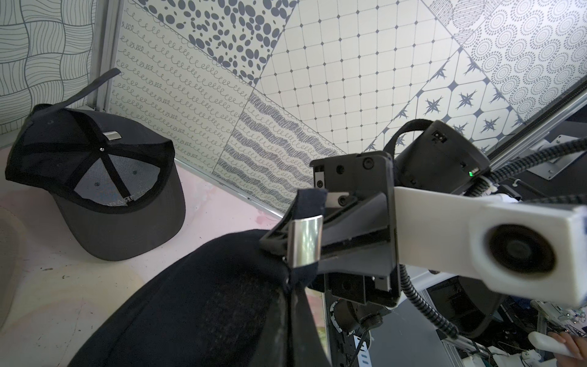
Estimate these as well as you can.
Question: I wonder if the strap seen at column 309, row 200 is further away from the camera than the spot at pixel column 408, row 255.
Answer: no

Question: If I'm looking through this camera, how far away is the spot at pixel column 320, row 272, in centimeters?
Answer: 10.0

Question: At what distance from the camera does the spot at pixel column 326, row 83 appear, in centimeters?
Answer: 52.1

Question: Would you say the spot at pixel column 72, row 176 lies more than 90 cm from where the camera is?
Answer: no

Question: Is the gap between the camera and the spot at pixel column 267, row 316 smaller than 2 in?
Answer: no

